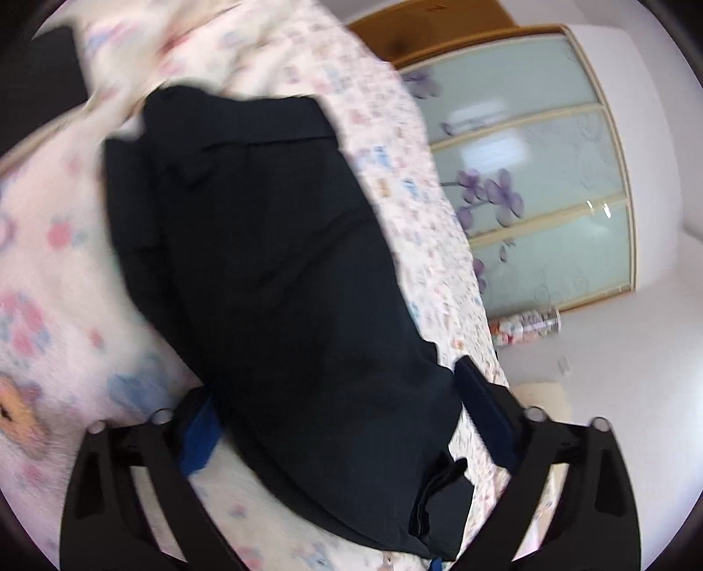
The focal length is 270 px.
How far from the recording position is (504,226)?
191.9 centimetres

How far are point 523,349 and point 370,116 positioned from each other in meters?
2.246

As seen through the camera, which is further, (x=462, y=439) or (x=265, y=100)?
(x=462, y=439)

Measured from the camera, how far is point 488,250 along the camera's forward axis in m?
2.052

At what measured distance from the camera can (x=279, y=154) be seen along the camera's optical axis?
13.0cm

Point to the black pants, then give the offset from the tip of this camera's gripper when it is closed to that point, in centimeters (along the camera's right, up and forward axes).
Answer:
(272, 272), offset (-3.5, 4.2, -1.2)

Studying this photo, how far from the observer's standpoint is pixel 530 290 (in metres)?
2.040

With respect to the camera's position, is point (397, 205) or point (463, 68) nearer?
point (397, 205)

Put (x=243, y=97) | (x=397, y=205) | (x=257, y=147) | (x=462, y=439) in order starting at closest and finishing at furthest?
(x=257, y=147)
(x=243, y=97)
(x=397, y=205)
(x=462, y=439)

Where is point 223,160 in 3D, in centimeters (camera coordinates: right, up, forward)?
(-5.7, 5.7, 10.2)

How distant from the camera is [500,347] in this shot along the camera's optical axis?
2050mm

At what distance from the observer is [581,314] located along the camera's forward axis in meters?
1.827

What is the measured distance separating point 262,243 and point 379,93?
0.545 metres

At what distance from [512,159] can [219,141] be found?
7.397 ft

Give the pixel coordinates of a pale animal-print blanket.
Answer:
(52,264)

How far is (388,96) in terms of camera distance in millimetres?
526

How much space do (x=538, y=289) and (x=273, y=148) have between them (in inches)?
100.60

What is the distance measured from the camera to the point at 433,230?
2.137 feet

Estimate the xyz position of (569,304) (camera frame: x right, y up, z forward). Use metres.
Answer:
(2.061, -0.162, 1.932)
